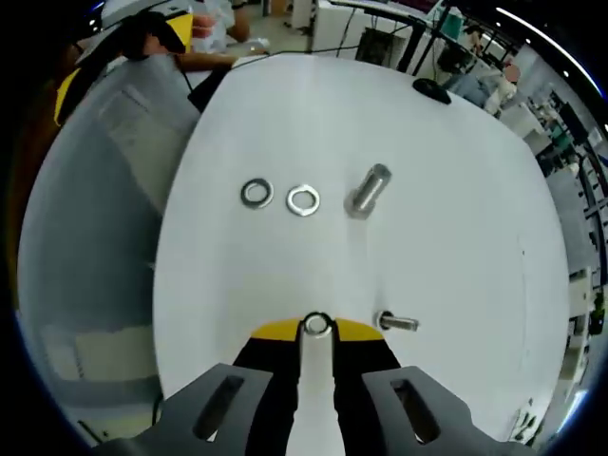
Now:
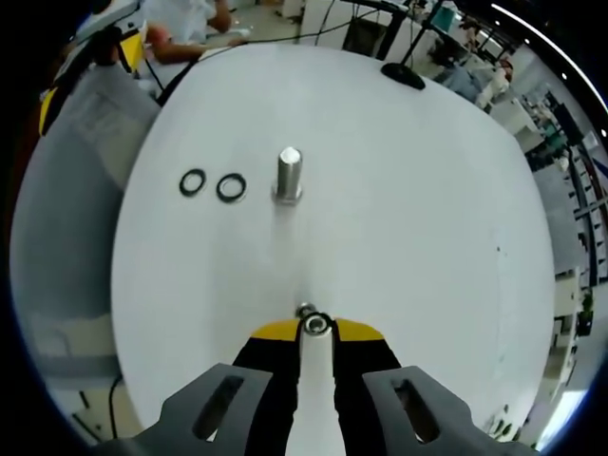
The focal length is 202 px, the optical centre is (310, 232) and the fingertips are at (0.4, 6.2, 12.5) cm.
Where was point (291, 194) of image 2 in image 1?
[359, 205]
